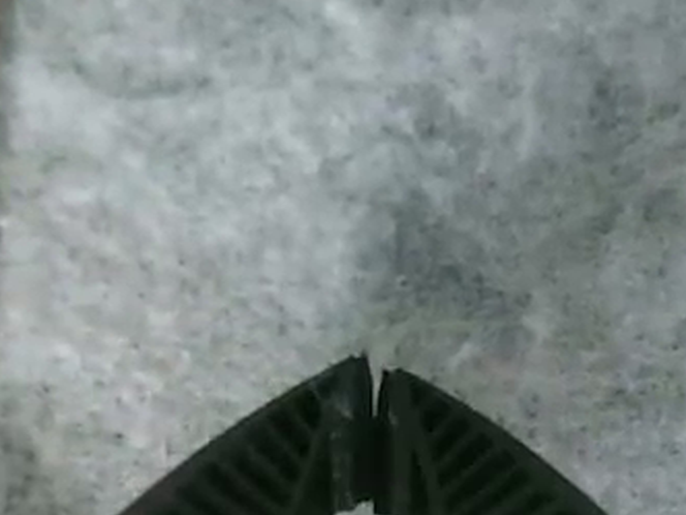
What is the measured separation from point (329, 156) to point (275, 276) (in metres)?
0.02

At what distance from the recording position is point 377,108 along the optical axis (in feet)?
0.38

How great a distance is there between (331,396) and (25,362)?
0.150 feet

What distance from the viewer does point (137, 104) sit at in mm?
119

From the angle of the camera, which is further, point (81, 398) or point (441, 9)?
point (81, 398)

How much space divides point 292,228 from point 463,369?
31 mm

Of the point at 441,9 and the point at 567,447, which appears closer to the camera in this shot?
the point at 441,9

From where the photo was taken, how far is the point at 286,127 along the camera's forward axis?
0.12m

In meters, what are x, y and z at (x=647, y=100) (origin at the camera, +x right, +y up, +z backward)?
(0.038, 0.020, -0.112)

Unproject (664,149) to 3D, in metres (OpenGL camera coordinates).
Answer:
(0.041, 0.014, -0.114)

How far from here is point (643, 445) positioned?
130 millimetres

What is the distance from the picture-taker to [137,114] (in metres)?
0.12

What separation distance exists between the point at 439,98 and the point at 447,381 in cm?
4.0

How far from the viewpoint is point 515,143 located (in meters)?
0.12

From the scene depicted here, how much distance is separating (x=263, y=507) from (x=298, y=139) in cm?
4.5

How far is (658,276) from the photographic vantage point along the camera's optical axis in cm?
12.0

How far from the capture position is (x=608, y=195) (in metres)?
0.12

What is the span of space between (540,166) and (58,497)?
8.4cm

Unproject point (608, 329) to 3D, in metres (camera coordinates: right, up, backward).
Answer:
(0.036, -0.010, -0.124)

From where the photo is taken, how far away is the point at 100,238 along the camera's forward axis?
12.6 cm
